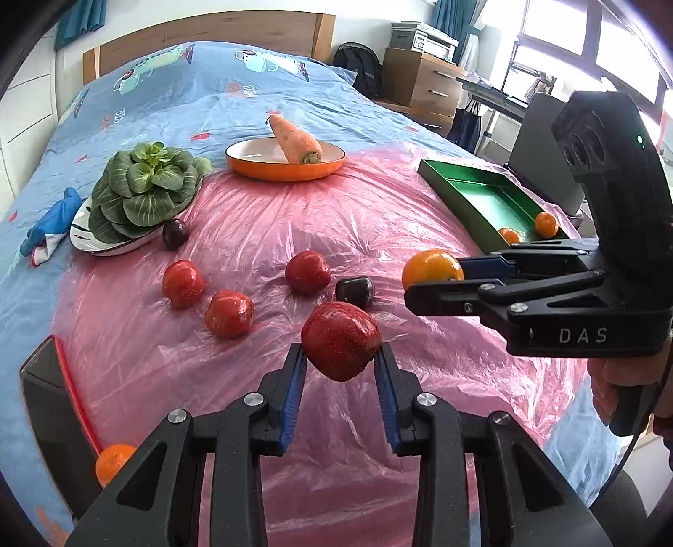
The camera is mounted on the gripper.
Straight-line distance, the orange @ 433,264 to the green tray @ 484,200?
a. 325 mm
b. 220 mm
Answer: a. 325 mm
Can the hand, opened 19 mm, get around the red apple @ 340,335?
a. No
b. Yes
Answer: a. No
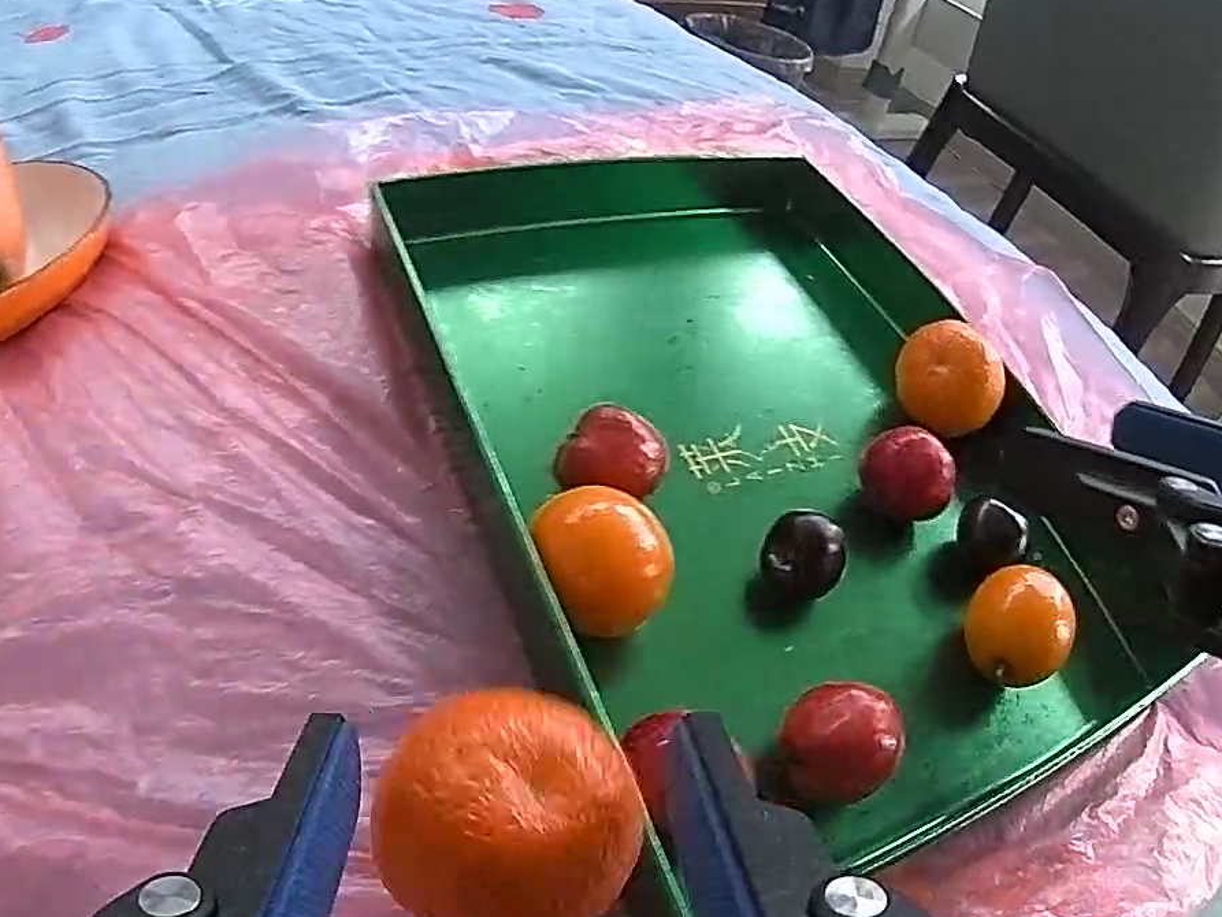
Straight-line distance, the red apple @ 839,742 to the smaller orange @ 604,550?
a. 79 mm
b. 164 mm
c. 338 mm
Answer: a. 79 mm
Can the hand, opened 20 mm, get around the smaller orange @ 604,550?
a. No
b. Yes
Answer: a. No
